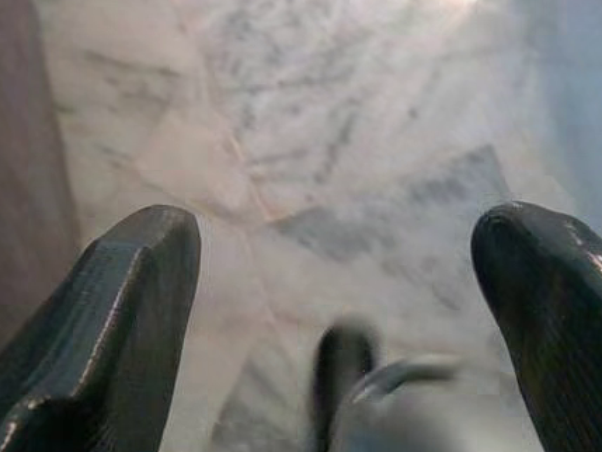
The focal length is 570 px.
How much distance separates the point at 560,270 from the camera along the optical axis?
7.6 cm

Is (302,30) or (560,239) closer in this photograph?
(560,239)

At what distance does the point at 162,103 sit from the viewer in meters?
0.654

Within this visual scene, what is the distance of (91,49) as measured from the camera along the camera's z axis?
65.7cm

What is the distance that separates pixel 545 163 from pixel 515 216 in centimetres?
61.7

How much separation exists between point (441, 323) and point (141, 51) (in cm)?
46.4

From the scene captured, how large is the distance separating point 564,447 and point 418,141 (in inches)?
23.68

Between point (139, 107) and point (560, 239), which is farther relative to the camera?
point (139, 107)

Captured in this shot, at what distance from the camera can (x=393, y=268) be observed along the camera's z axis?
0.643 metres

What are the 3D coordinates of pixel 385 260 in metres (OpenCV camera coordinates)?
(0.094, 0.038, 0.643)

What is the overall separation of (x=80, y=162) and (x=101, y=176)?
0.030 m

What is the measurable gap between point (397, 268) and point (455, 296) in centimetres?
7.1

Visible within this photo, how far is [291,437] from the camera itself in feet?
2.065

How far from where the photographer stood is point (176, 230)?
0.090m

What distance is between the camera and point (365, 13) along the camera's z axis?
663 mm

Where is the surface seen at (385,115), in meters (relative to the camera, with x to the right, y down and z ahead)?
(0.097, -0.127, 0.655)

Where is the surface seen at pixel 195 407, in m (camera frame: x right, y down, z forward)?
(-0.114, 0.196, 0.631)

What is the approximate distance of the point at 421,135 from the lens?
653mm

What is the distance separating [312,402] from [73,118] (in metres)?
0.418

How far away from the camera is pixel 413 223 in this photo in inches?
25.45

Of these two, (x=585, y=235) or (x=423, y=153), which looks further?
(x=423, y=153)
